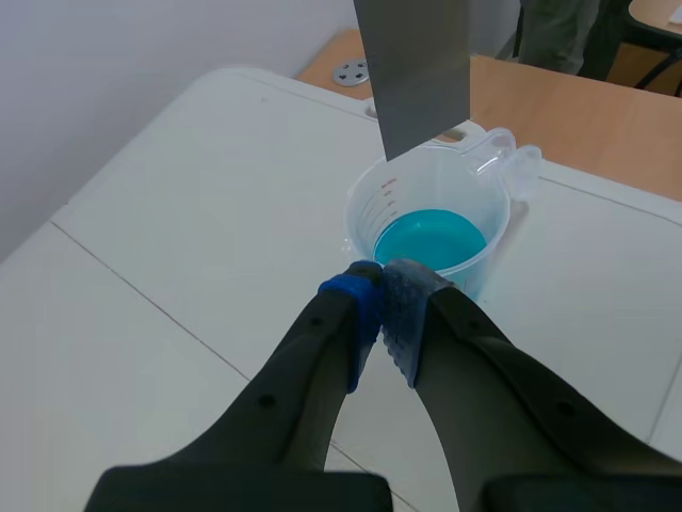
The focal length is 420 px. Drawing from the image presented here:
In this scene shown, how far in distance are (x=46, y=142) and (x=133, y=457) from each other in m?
0.436

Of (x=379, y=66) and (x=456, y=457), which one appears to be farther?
(x=379, y=66)

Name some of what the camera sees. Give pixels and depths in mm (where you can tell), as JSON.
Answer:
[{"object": "blue beaker", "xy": [429, 229]}, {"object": "plate", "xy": [415, 66], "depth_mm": 198}]

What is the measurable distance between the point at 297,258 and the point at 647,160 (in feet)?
1.722

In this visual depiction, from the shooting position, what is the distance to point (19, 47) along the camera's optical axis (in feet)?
1.521

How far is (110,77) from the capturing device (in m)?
0.550

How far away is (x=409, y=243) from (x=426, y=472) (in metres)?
0.152

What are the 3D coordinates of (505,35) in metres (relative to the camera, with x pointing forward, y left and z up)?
(1.560, -0.606, 0.860)

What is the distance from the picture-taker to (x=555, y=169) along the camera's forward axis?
12.99 inches

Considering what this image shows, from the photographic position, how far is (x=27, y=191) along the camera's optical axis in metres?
0.526

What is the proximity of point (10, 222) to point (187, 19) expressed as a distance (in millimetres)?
367

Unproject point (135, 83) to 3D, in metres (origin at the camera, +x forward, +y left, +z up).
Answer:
(0.581, 0.292, 0.253)

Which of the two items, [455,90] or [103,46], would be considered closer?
[455,90]

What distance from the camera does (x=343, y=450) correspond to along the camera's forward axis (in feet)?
0.853

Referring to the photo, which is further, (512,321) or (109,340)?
(109,340)

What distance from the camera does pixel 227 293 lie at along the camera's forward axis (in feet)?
1.112

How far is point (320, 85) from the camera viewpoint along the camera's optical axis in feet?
2.791

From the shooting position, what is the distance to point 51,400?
324 mm
